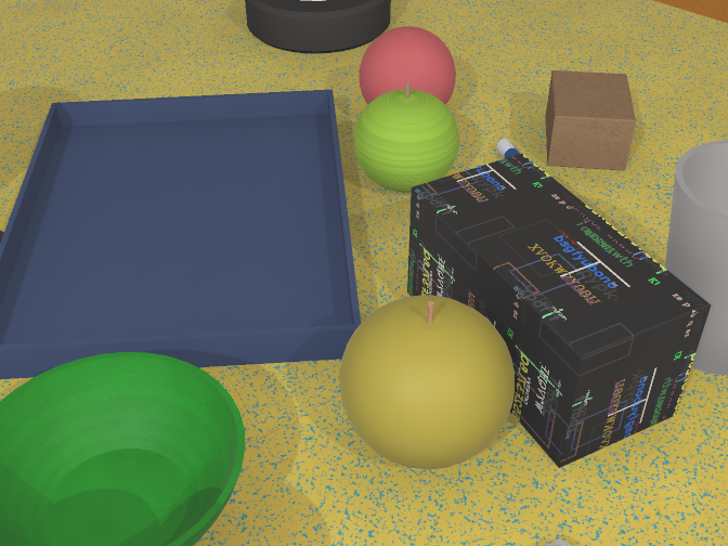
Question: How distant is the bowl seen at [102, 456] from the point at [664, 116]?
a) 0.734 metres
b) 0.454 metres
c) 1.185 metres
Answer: b

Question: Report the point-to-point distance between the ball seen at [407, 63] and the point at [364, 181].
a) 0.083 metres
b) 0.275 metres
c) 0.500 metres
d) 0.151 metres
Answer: a

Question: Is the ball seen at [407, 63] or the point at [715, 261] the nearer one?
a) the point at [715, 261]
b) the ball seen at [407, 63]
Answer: a

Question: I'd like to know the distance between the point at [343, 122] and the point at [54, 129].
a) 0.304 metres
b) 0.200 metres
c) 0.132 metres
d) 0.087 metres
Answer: b

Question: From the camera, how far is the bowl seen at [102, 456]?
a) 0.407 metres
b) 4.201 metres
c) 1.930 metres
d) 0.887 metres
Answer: a

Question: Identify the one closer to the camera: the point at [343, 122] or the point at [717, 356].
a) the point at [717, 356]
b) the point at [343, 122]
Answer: a

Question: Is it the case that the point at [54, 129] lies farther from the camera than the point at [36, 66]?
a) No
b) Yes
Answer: a

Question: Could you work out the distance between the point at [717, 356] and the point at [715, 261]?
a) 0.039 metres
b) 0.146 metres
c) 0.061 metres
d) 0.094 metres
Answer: c

